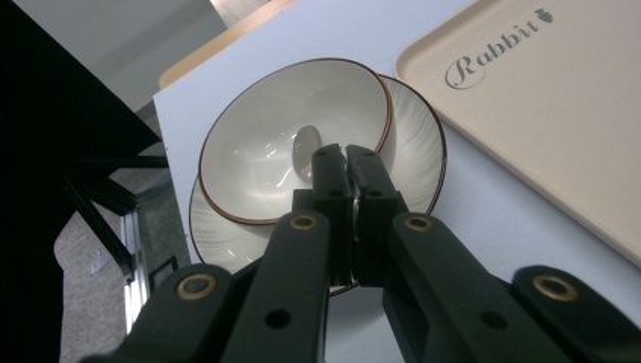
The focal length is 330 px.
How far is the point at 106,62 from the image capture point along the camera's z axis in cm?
150.0

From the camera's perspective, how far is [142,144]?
1263 mm

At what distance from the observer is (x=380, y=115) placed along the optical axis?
0.184 meters

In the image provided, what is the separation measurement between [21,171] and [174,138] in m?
1.033

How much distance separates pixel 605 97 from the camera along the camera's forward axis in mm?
202

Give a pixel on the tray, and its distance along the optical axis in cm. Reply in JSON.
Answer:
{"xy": [545, 114], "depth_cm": 21.1}

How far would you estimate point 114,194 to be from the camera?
1310 mm

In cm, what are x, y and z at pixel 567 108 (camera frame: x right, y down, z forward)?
(15.8, -4.7, 20.8)

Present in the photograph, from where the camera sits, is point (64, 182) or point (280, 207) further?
point (64, 182)

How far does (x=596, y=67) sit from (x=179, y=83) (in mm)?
418

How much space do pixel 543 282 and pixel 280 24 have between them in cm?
41.6

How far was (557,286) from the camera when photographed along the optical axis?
62 millimetres

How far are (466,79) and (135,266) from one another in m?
1.338

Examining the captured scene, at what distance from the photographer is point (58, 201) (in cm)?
112.5

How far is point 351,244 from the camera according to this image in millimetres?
90

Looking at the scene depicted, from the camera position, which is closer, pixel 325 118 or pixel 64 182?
pixel 325 118

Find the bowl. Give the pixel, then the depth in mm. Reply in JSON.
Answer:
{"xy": [257, 152], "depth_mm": 224}

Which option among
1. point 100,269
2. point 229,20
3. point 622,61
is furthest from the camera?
point 229,20

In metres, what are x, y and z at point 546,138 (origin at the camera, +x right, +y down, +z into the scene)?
(0.140, -0.027, 0.202)
